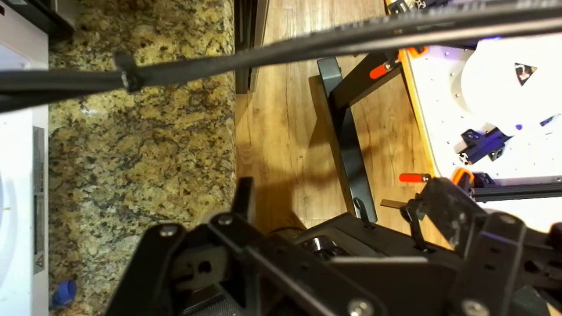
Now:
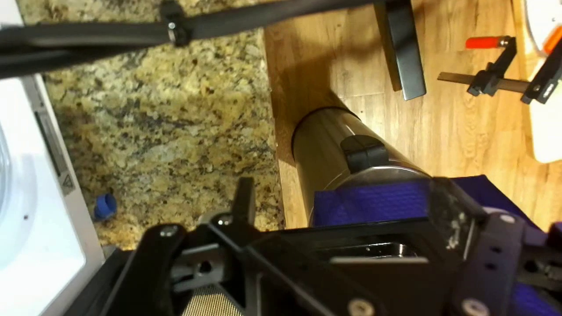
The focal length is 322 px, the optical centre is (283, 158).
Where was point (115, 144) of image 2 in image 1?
[92, 232]
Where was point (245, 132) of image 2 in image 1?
hidden
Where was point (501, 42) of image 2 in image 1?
[423, 178]
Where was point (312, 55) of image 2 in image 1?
[277, 179]
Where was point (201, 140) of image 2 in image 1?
hidden
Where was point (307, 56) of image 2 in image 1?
[272, 180]
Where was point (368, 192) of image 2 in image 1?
hidden
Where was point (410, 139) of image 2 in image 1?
hidden
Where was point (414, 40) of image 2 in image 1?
[364, 173]
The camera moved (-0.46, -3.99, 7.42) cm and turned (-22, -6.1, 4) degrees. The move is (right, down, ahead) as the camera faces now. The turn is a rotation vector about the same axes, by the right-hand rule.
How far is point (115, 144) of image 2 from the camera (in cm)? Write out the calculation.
Same point in image 1: (92, 232)
Lens distortion: small
Corrected for the turn = (92, 232) rotated by (22, 6.1, -4) degrees = (140, 117)
Disparity in y = 117 − 144 = -27 px
Pixels from centre = 117 − 158 = -41 px
Depth = (focal length × move down − pixels from centre × move ahead) ÷ disparity = (322 × (-3.99) − (-41) × 7.42) ÷ (-27) = (-1284.78 − (-304.22)) ÷ (-27) = -980.56 ÷ (-27) = 36.3 cm
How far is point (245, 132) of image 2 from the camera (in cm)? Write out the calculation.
Same point in image 1: hidden, so can't triangulate
Depth by eye ≈ 36.6 cm
